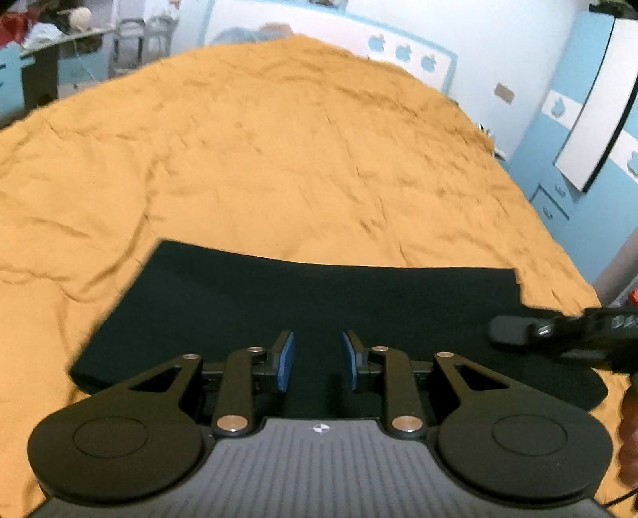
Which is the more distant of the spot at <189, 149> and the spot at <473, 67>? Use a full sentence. Between the spot at <189, 149> and the spot at <473, 67>, the object deeper in the scene is the spot at <473, 67>.
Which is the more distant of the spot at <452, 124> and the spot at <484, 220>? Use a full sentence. Between the spot at <452, 124> and the spot at <484, 220>, the object deeper in the scene is the spot at <452, 124>.
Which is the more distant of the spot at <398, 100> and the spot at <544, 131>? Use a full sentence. Between the spot at <398, 100> and the spot at <544, 131>, the object deeper in the scene is the spot at <544, 131>.
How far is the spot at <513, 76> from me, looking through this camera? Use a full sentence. From the viewpoint of this photo, the spot at <513, 76> is 144.4 cm away.
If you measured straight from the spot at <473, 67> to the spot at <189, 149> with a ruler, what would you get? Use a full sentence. In the real scene, the spot at <473, 67> and the spot at <189, 149> are separated by 194.9 cm, point to point.
